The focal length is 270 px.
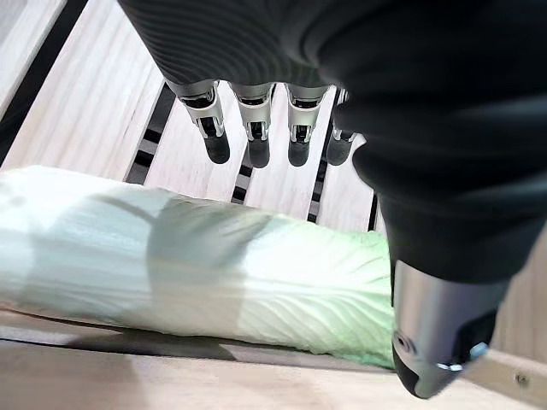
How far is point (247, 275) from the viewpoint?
123mm

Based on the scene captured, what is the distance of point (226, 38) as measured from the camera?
6.9 centimetres

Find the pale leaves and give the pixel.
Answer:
(197, 272)

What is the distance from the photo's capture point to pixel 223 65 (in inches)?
3.21

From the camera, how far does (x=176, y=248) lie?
116 millimetres

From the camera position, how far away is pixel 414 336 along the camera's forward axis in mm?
63

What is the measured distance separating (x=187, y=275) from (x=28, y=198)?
69mm

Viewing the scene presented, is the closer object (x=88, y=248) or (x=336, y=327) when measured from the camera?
(x=88, y=248)

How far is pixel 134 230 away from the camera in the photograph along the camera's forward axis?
11.3 cm

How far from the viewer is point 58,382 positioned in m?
0.069

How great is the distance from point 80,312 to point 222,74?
10.4 centimetres

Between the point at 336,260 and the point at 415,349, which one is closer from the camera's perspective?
the point at 415,349

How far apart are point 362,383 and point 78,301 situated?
0.127 meters

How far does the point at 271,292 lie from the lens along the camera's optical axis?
4.96 inches

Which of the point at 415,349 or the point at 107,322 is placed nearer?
the point at 415,349

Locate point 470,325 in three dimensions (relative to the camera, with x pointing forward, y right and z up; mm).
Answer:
(56, 40, -22)

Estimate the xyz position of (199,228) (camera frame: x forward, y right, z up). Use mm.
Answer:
(127, -38, -4)

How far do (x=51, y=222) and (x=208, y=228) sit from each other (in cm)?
6.0
